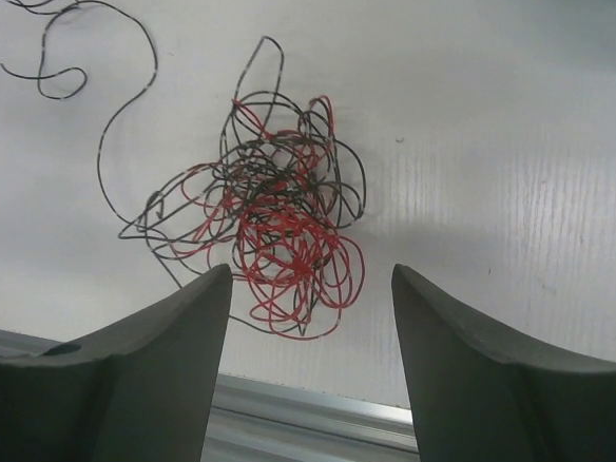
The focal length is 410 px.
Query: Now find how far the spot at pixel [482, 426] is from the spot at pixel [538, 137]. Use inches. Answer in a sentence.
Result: The straight-line distance between the spot at pixel [538, 137] and the spot at pixel [482, 426] is 8 in.
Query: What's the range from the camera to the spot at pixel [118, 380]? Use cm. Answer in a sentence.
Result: The estimated depth of the spot at pixel [118, 380] from the camera is 7 cm.
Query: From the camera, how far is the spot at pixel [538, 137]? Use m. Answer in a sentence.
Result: The spot at pixel [538, 137] has a depth from the camera of 0.22 m.
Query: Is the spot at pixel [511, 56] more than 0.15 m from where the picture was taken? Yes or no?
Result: yes
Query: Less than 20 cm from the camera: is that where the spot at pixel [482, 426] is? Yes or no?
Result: yes
